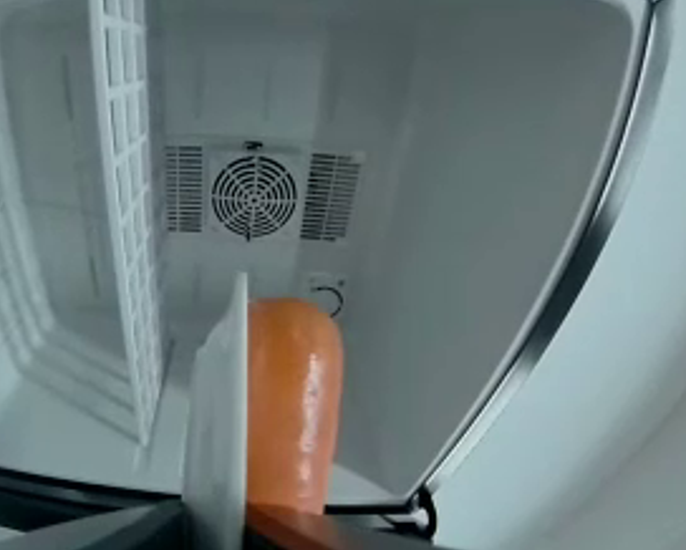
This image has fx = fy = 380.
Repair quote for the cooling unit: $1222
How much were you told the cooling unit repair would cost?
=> The repair was quoted at $1222.
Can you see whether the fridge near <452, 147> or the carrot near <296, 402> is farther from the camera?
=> the fridge
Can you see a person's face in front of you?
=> No, there isn't one.
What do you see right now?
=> I see a rounded orange object beside a thin white item, in front of a pale, fridge-like interior with a round vent and a white grid panel.
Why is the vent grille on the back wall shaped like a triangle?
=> It isn't; the grille is round.
